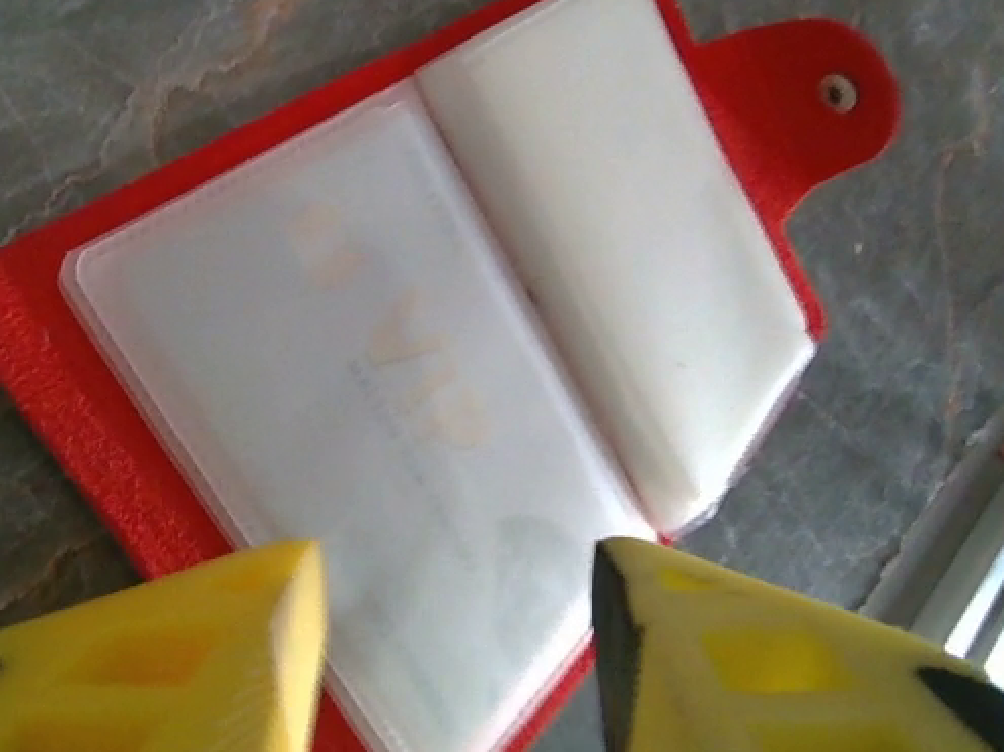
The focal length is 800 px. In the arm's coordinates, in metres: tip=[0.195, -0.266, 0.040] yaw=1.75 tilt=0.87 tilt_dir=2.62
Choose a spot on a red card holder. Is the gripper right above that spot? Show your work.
Red card holder: at (800, 94)
Going straight down, the gripper lands at: (359, 559)
Offset right in the image ≈ 0.105 m
Offset up in the image ≈ 0.090 m
Image right, in the arm's axes = (cos(yaw), sin(yaw)) = (cos(1.75), sin(1.75)) = (-0.178, 0.984)
Image up, in the arm's axes = (-sin(yaw), cos(yaw)) = (-0.984, -0.178)
Move = offset right × image right + offset up × image up = 0.105 × (-0.178, 0.984) + 0.090 × (-0.984, -0.178) = (-0.107, 0.087) m
Goal = tip + move = (0.195, -0.266) + (-0.107, 0.087) = (0.088, -0.179) m
Distance to move = √((-0.107)² + 0.087²) = 0.138 m
Lined up (within 0.02 m)? 0.138 ≥ 0.02, so no
